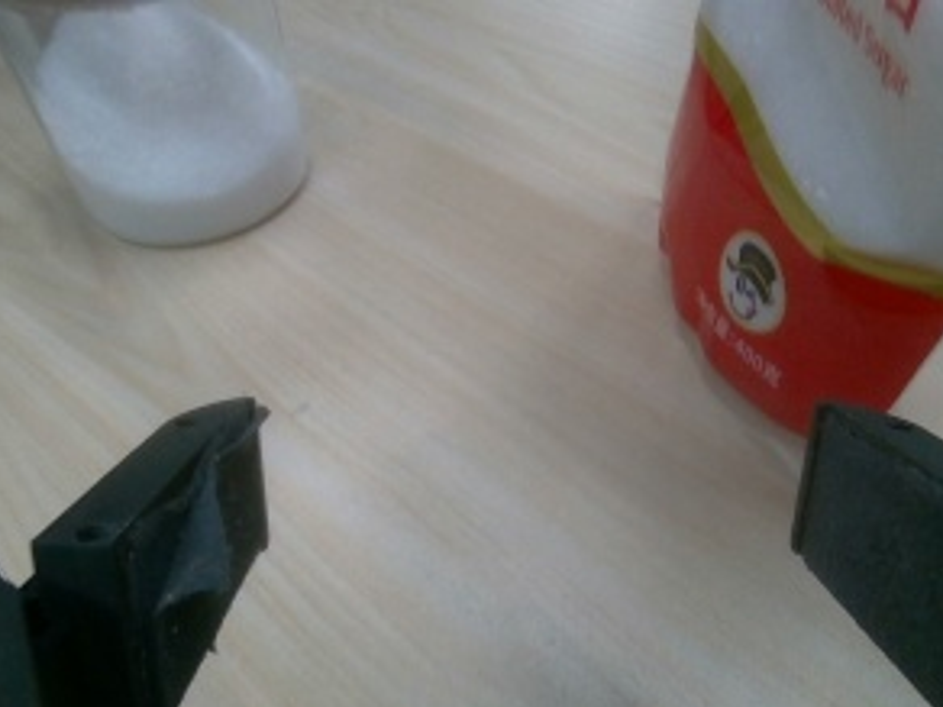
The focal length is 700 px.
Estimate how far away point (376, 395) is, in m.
0.19
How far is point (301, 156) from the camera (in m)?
0.24
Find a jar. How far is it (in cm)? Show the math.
Pixel: (153, 79)
Opposite edges: (40, 122), (298, 122)
Span in pixels = 298 - 40 = 258 px
Real span ≈ 7.4 cm
Depth = focal length × real span / span in pixels = 700 × 7.4 / 258 = 20.1 cm
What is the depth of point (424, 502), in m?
0.17
